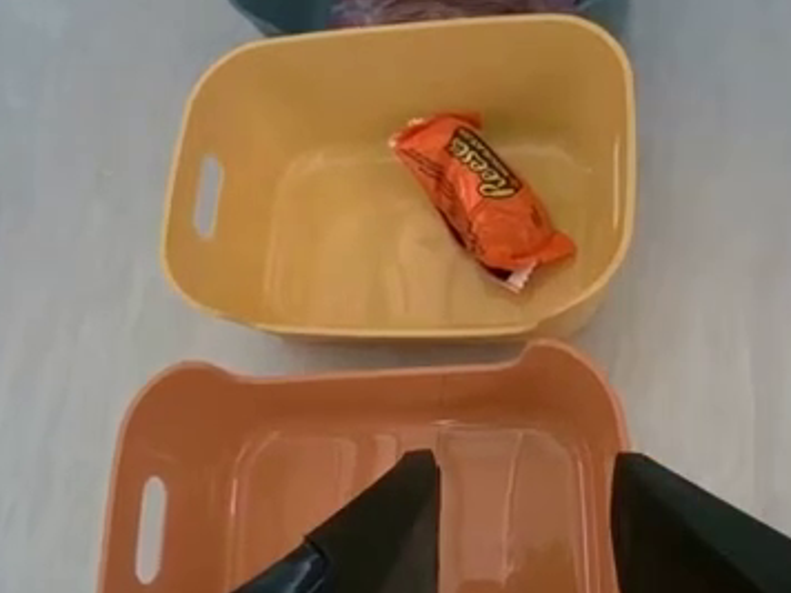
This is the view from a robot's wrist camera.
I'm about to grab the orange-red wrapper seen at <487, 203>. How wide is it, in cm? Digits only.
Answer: 3.1
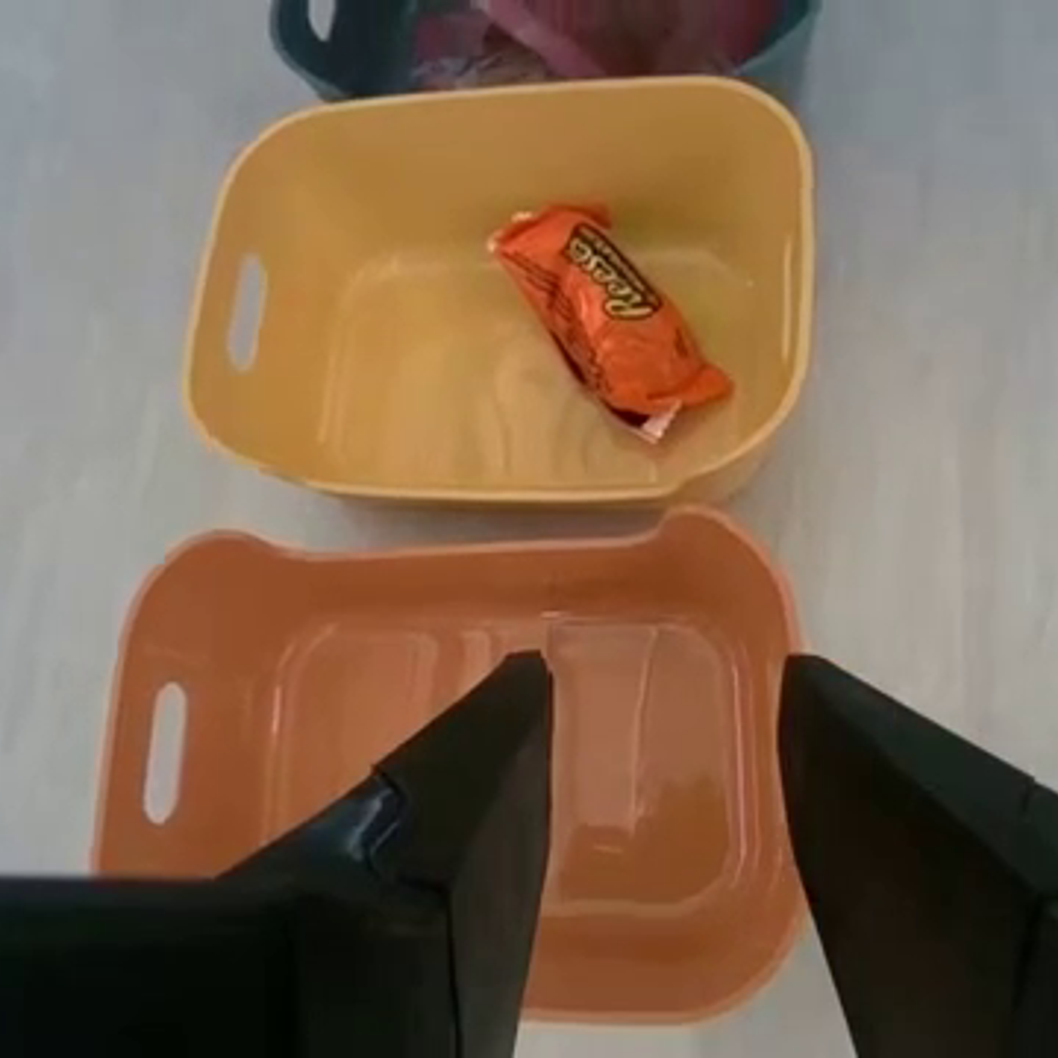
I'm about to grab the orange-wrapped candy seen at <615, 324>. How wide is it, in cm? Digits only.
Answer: 3.1
